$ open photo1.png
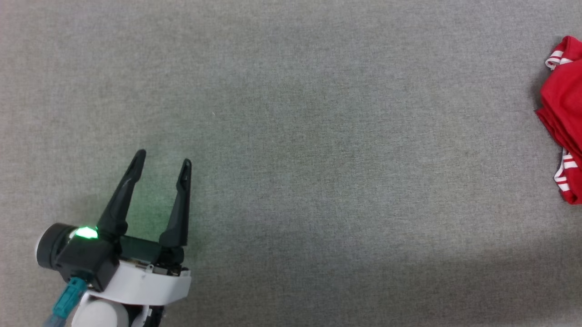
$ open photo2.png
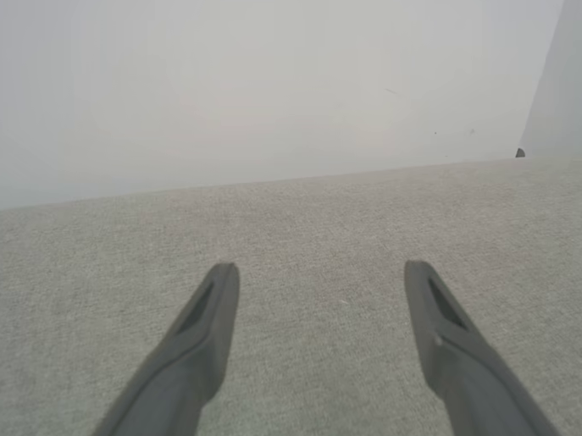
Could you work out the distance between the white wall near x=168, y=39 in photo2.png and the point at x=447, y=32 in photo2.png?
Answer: About 357 mm
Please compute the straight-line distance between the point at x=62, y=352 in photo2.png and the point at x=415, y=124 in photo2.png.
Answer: About 534 mm
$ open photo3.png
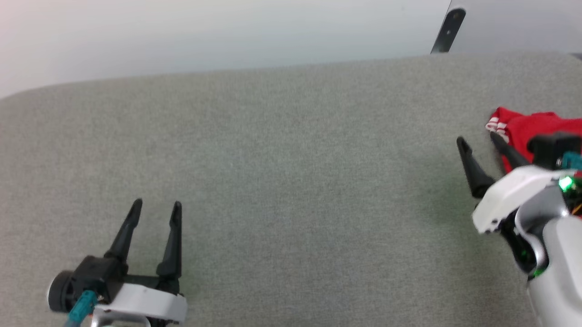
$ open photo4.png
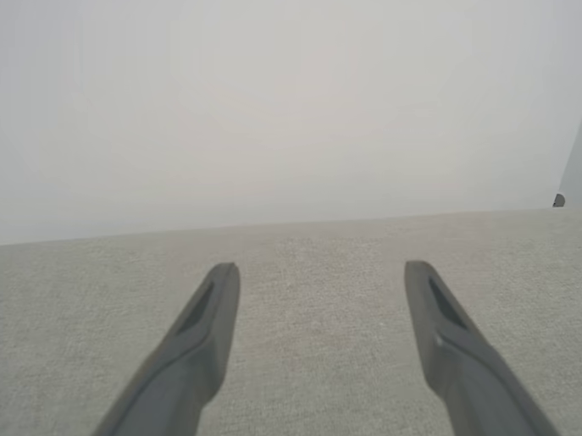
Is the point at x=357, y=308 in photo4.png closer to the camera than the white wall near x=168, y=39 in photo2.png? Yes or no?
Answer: Yes
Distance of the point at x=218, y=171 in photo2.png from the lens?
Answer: About 552 mm
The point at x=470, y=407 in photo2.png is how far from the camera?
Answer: About 64 mm
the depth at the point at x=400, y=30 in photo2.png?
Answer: About 516 mm
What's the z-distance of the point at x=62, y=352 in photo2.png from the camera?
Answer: About 192 mm
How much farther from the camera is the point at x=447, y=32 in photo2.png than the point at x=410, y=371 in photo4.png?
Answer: 296 mm
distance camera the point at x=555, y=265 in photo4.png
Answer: About 309 mm
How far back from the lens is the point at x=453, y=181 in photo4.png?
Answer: About 655 mm
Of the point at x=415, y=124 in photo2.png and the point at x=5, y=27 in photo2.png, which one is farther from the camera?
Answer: The point at x=415, y=124 in photo2.png
